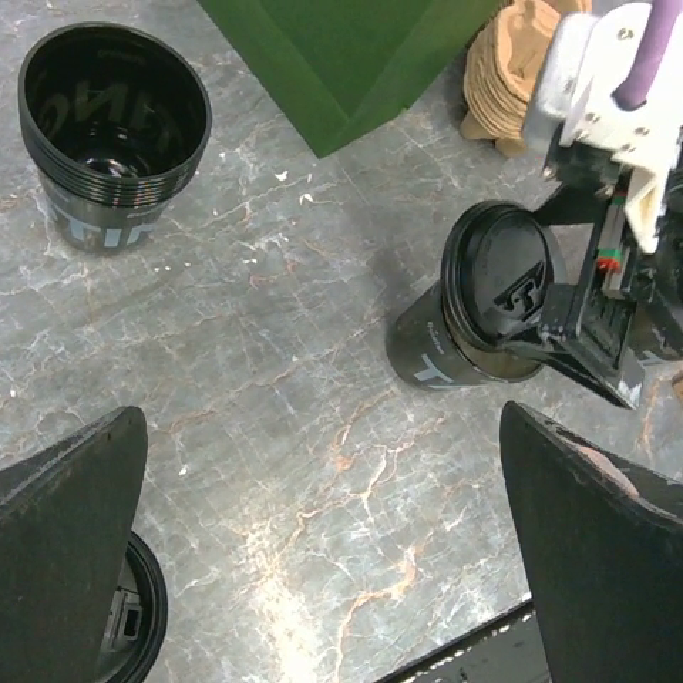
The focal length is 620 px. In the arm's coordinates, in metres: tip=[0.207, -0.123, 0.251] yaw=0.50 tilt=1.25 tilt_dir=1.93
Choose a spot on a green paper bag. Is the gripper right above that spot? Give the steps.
Green paper bag: pixel (346, 57)
Going straight down, the gripper lands at: (168, 502)
Offset right in the image ~ 0.080 m
Offset up in the image ~ 0.278 m
Image right, in the arm's axes = (cos(yaw), sin(yaw)) = (cos(0.50), sin(0.50)) = (0.878, 0.479)
Image up, in the arm's axes = (-sin(yaw), cos(yaw)) = (-0.479, 0.878)
Move = offset right * image right + offset up * image up = 0.080 * (0.878, 0.479) + 0.278 * (-0.479, 0.878) = (-0.063, 0.282) m
Target = tip + move = (0.207, -0.123) + (-0.063, 0.282) = (0.144, 0.159) m
Length of the move = sqrt((-0.063)**2 + 0.282**2) = 0.289 m
Lined up (within 0.02 m)? 0.289 >= 0.02, so no
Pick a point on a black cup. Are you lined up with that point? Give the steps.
Black cup: pixel (111, 93)
Going straight down, the gripper lands at: (168, 502)
Offset right in the image ~ -0.059 m
Offset up in the image ~ 0.212 m
Image right, in the arm's axes = (cos(yaw), sin(yaw)) = (cos(0.50), sin(0.50)) = (0.878, 0.479)
Image up, in the arm's axes = (-sin(yaw), cos(yaw)) = (-0.479, 0.878)
Move = offset right * image right + offset up * image up = -0.059 * (0.878, 0.479) + 0.212 * (-0.479, 0.878) = (-0.153, 0.158) m
Target = tip + move = (0.207, -0.123) + (-0.153, 0.158) = (0.054, 0.035) m
Length of the move = sqrt((-0.153)**2 + 0.158**2) = 0.220 m
Lined up (within 0.02 m)? 0.220 >= 0.02, so no
